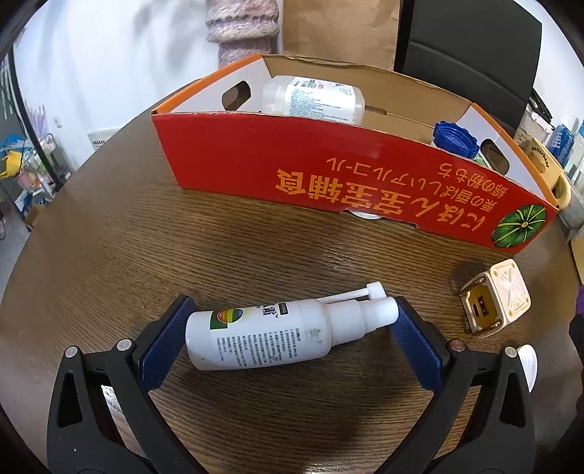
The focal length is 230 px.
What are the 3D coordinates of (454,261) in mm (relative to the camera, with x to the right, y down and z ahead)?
(120, 22, 132)

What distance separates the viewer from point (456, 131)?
0.570ft

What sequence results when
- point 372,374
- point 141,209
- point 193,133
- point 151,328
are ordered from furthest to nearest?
point 141,209 > point 193,133 > point 372,374 > point 151,328

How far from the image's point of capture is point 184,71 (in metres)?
0.419

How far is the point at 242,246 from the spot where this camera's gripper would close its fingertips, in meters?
0.040

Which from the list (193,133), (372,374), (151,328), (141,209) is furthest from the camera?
(141,209)

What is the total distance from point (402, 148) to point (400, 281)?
0.078 metres

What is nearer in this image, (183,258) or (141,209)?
(183,258)

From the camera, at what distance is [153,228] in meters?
0.145

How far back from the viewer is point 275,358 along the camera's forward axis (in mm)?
82

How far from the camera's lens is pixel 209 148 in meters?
0.127

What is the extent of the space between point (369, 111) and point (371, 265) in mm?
248

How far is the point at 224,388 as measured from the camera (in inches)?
3.44

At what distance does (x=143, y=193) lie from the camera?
0.551 ft

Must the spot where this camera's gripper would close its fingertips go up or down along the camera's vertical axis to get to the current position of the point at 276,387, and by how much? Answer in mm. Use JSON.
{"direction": "down", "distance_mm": 41}

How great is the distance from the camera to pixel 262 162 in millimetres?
129

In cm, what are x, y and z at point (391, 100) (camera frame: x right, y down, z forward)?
(14.4, -18.6, 25.8)

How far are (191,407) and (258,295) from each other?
7.5 cm

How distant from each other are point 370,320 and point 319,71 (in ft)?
1.005

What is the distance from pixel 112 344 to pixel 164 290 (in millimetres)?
53

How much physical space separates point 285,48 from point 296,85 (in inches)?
10.89

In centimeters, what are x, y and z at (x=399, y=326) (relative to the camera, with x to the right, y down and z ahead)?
(5.2, 4.5, 9.1)

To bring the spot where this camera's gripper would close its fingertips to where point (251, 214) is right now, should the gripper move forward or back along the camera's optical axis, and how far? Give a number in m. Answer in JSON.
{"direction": "forward", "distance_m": 0.023}

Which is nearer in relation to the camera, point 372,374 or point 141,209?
point 372,374

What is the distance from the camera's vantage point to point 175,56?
383 mm

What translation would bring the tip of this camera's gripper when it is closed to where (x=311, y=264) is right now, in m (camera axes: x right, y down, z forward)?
(0.013, -0.015, 0.001)

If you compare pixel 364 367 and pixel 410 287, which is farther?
pixel 410 287
